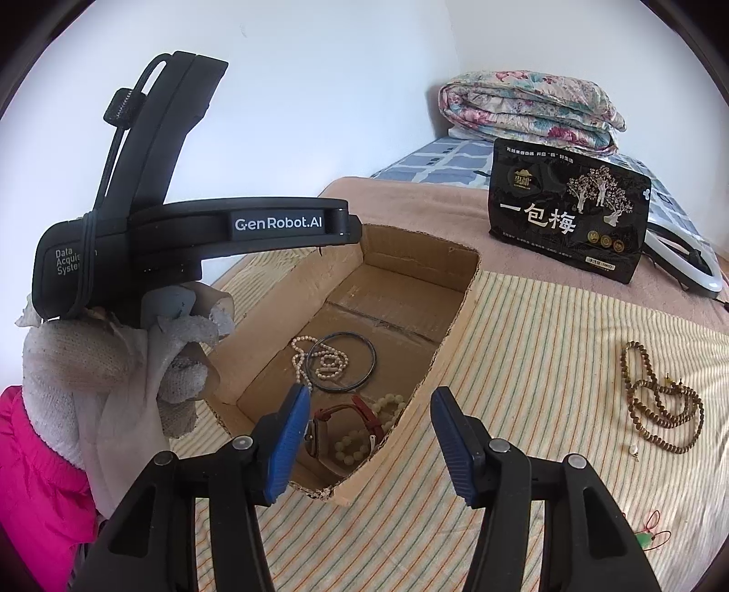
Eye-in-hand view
Input: Do you think the open cardboard box at (460, 314) or the black printed bag at (569, 214) is closer to the camera?
Output: The open cardboard box.
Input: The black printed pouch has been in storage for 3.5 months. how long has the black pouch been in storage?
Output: 3.5 months
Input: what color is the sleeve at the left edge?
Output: The sleeve is bright pink.
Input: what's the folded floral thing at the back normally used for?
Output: It's bedding, used to keep warm while sleeping.
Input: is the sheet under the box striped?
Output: Yes, the sheet has stripes.
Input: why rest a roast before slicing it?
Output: Resting lets the juices settle so less runs out when you cut it.
Input: Check which of the spot at pixel (572, 281) and the red-strapped watch at (359, 410) is farther from the camera.
Output: The spot at pixel (572, 281).
